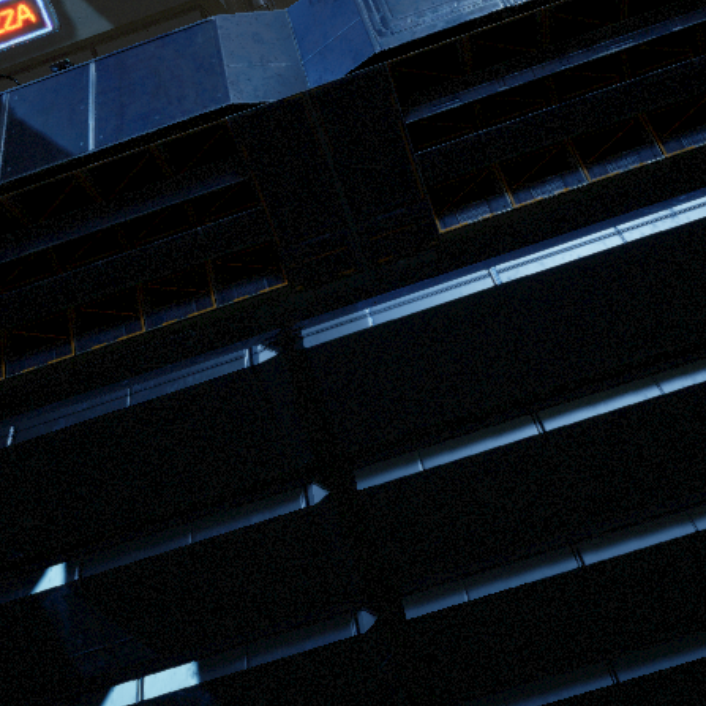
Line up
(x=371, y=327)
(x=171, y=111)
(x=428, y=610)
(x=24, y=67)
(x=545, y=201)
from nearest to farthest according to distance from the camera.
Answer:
1. (x=371, y=327)
2. (x=171, y=111)
3. (x=428, y=610)
4. (x=545, y=201)
5. (x=24, y=67)

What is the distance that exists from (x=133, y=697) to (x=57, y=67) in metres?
5.07

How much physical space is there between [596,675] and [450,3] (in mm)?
4511

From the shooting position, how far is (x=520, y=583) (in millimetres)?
3327

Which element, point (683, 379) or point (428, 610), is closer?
point (683, 379)

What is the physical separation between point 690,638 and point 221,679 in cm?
312

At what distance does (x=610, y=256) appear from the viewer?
2.71 metres

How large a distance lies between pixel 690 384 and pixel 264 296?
2.98m

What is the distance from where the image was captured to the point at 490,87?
2.90 metres

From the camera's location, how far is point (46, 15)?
11.0 m

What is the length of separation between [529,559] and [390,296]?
1.94 meters

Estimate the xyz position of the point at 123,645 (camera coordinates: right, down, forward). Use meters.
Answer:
(-1.44, 1.83, 3.58)

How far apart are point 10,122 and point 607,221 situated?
13.3 feet

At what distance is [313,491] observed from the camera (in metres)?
3.27

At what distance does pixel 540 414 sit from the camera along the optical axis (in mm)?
3072

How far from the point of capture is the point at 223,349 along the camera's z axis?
10.9 ft

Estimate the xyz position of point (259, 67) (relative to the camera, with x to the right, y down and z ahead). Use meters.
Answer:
(-0.63, -1.95, 3.28)

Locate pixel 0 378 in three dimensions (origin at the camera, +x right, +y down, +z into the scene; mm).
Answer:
(-2320, 136, 3576)

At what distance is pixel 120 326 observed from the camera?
3.47 meters

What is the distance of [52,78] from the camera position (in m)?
3.57

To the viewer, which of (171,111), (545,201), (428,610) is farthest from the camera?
(545,201)

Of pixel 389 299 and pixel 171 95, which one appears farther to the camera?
pixel 171 95
